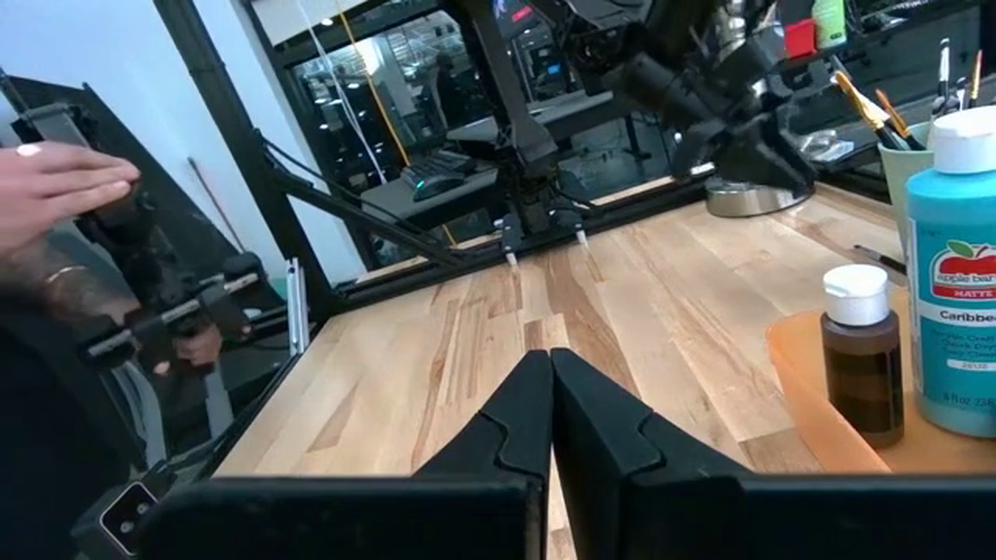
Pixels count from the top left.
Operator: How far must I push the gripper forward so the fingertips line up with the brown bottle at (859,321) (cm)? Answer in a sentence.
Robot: The forward offset of the brown bottle at (859,321) from the gripper's fingertips along the approach axis is 12.8 cm.
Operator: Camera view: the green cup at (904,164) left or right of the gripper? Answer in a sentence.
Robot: The side of the gripper that the green cup at (904,164) is on is the right.
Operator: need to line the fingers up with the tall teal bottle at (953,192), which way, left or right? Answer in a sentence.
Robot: To bring the tool in line with the tall teal bottle at (953,192), nudge it right.
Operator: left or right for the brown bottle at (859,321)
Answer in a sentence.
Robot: Relative to the gripper, the brown bottle at (859,321) is on the right.
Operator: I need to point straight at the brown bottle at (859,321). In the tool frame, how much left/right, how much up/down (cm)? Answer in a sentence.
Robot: Aligning the claw with the brown bottle at (859,321) in the tool frame takes 16.2 cm to the right and 5.0 cm down.
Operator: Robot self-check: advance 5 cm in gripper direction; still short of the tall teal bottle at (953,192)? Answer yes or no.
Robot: Yes.
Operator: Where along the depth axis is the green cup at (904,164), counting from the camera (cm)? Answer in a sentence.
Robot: The depth of the green cup at (904,164) is 36.1 cm.
